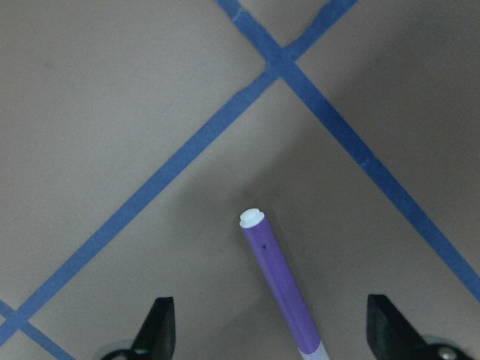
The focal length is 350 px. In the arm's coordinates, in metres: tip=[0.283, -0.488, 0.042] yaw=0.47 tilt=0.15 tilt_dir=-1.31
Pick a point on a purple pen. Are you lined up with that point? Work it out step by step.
Purple pen: pixel (253, 223)
Going straight down, the gripper lands at: (266, 264)
Gap right in the image ≈ -0.006 m
Gap up in the image ≈ 0.026 m
Image right, in the arm's axes = (cos(yaw), sin(yaw)) = (cos(0.47), sin(0.47)) = (0.892, 0.453)
Image up, in the arm's axes = (-sin(yaw), cos(yaw)) = (-0.453, 0.892)
Move = gap right · image right + gap up · image up = -0.006 · (0.892, 0.453) + 0.026 · (-0.453, 0.892) = (-0.017, 0.020) m
Goal = tip + move = (0.283, -0.488) + (-0.017, 0.020) = (0.266, -0.468) m
Distance to move = √((-0.017)² + 0.020²) = 0.026 m
Lined up (within 0.02 m)? 0.026 ≥ 0.02, so no
